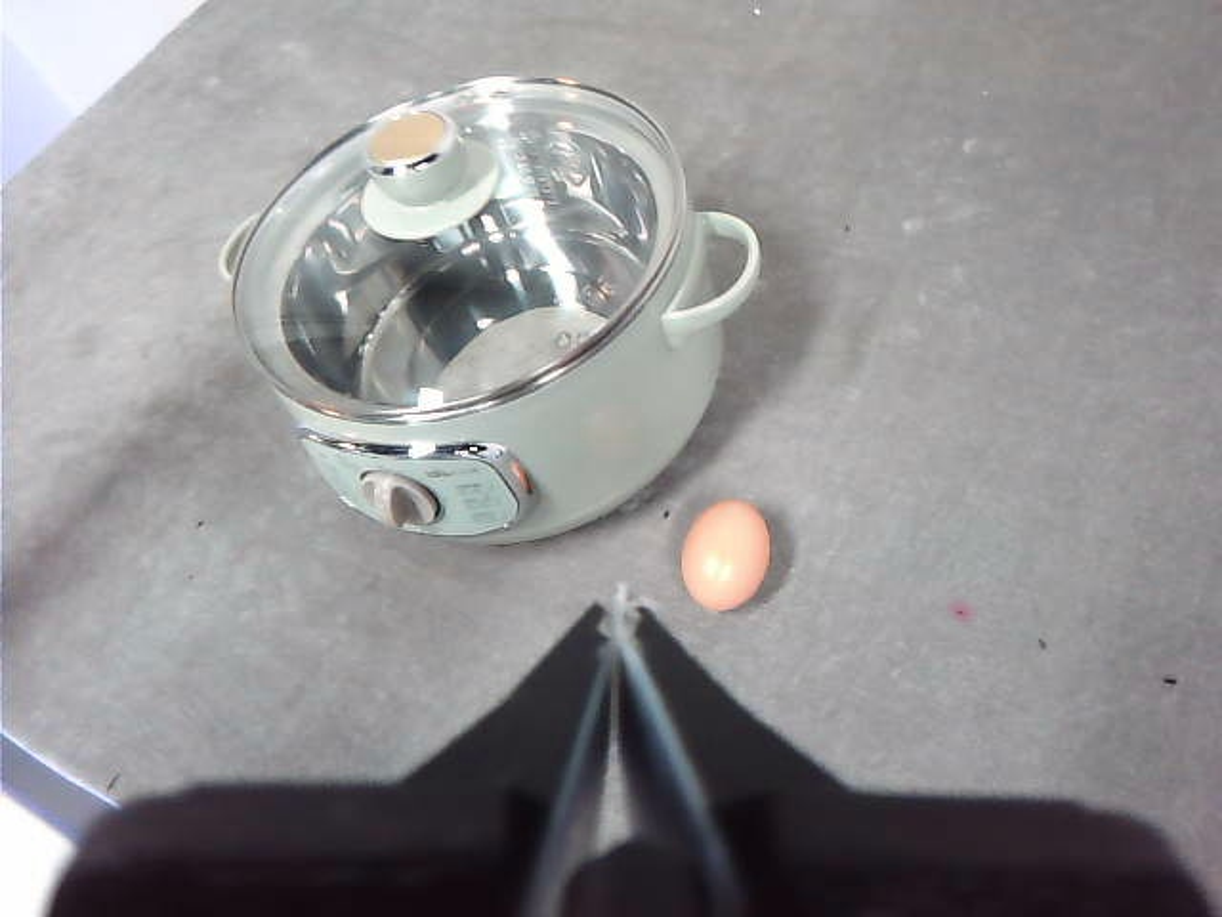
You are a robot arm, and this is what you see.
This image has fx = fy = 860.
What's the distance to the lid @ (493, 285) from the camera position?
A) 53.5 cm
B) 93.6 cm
A)
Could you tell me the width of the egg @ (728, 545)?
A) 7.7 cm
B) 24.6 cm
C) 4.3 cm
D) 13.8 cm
C)
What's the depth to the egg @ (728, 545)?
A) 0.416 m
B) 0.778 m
A)
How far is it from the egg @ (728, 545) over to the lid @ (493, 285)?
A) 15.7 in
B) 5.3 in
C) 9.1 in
C)
